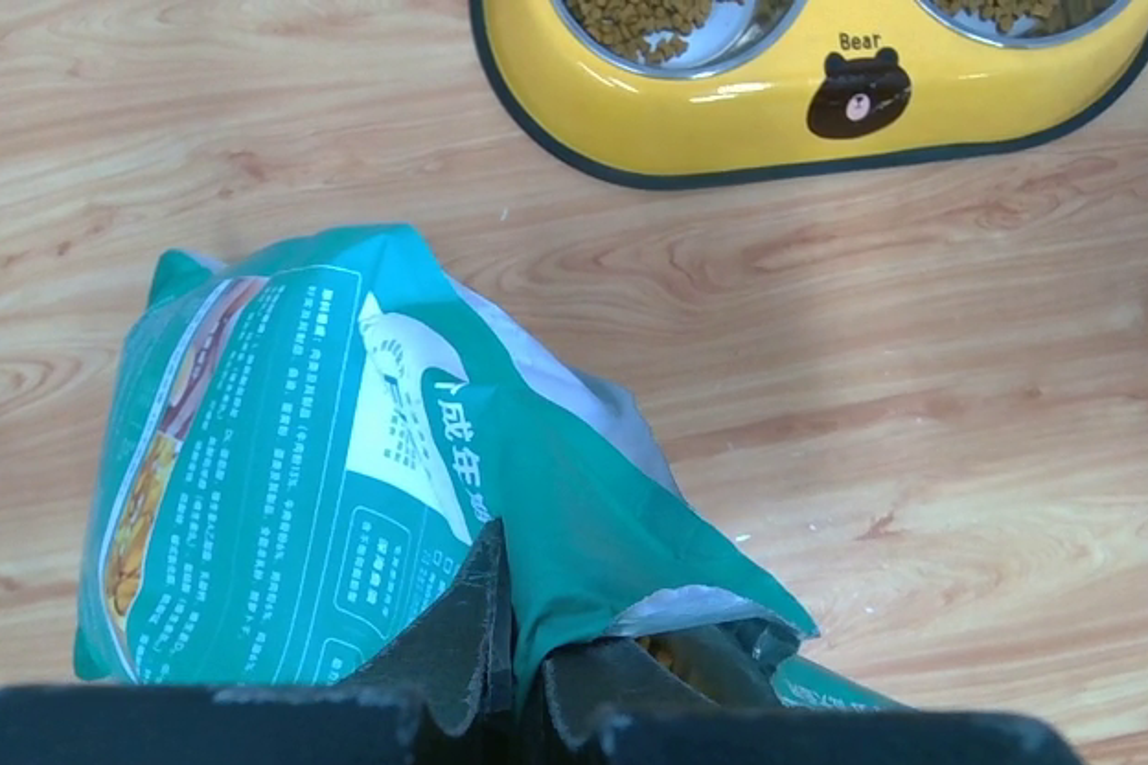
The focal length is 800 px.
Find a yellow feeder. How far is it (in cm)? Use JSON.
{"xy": [810, 87], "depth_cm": 39.0}
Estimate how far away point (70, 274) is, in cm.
44.2
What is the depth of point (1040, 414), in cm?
43.0
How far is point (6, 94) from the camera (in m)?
0.443
